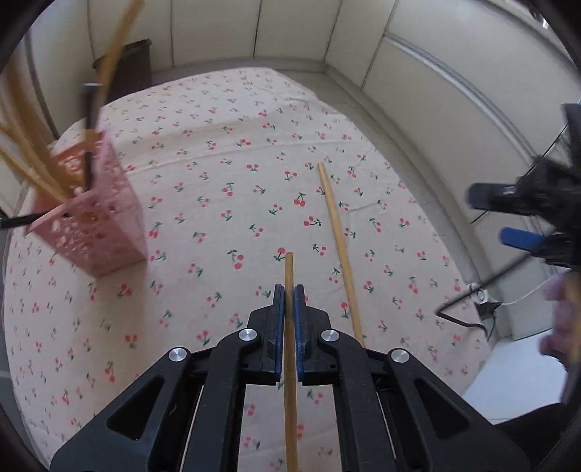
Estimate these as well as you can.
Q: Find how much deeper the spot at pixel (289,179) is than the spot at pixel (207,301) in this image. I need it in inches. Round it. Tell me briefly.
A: My estimate is 3 inches.
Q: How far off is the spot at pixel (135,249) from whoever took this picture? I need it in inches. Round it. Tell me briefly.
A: 6 inches from the camera.
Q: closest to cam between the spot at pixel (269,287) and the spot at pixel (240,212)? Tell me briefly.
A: The spot at pixel (269,287) is nearer the lens.
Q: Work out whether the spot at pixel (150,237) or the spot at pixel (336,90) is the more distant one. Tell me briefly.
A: The spot at pixel (336,90) is deeper.
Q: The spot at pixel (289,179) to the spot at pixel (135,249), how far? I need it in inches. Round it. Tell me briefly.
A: Roughly 7 inches.
